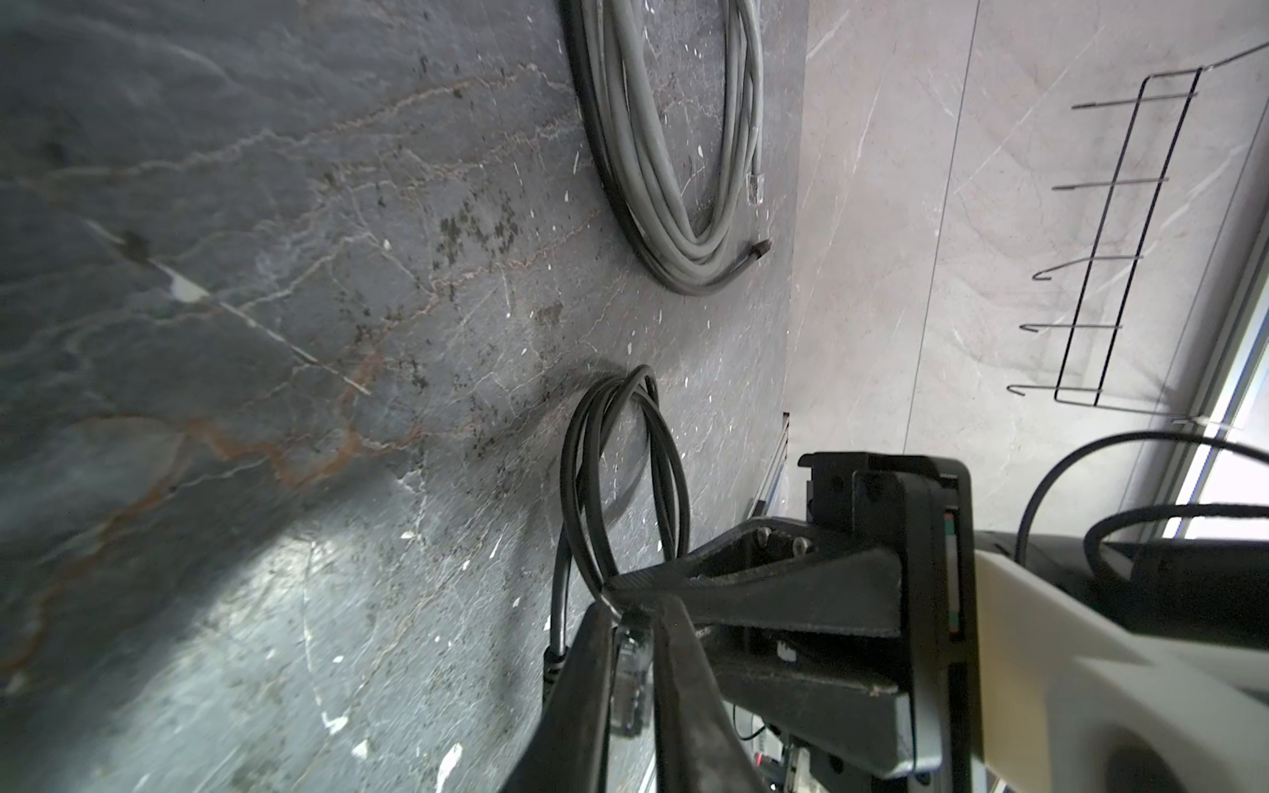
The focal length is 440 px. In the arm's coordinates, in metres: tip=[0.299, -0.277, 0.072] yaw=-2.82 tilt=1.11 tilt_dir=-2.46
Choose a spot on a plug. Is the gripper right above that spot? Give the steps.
Plug: at (632, 660)
Spot straight below the gripper: (432, 558)
Gap right in the picture ~ -0.013 m (measured in the arm's xy plane; from this camera angle, the point appears right of the landing spot)
Gap up in the picture ~ 0.006 m (measured in the arm's xy plane; from this camera angle, the point appears below the landing spot)
Picture right, in the arm's axes = (cos(yaw), sin(yaw)) = (cos(-2.82), sin(-2.82)) = (-0.949, -0.316)
Picture up, in the arm's axes = (-sin(yaw), cos(yaw)) = (0.316, -0.949)
Move = gap right * picture right + gap up * picture up = -0.013 * (-0.949, -0.316) + 0.006 * (0.316, -0.949) = (0.014, -0.002) m
New position = tip + move = (0.299, -0.277) + (0.014, -0.002) = (0.313, -0.279) m
Length of the move = sqrt(0.014**2 + (-0.002)**2) = 0.014 m
Lined up (within 0.02 m)? 0.014 < 0.02, so yes
